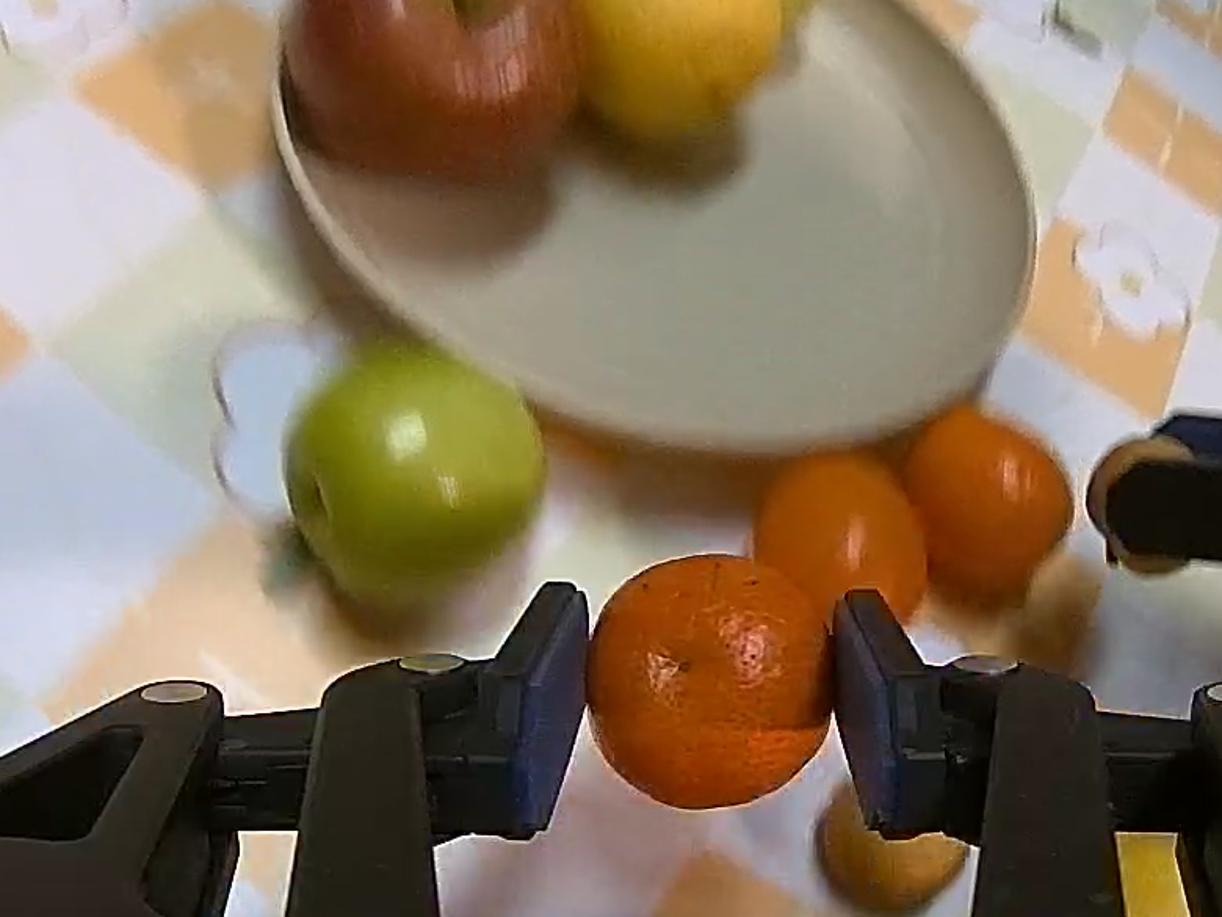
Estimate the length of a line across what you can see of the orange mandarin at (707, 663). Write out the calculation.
Real span: about 3.5 cm
Edge pixels: (706, 555), (710, 809)
Apparent span = sqrt((710 - 706)^2 + (809 - 555)^2) = 254 px
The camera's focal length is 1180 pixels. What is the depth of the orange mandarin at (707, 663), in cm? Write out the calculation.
Distance = focal length * real span / apparent span = 1180 * 3.5 / 254 = 16.3 cm
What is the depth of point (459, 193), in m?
0.268
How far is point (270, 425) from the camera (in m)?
0.226
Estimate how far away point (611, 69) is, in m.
0.266
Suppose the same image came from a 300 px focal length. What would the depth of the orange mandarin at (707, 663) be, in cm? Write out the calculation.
Distance = focal length * real span / apparent span = 300 * 3.5 / 254 = 4.1 cm
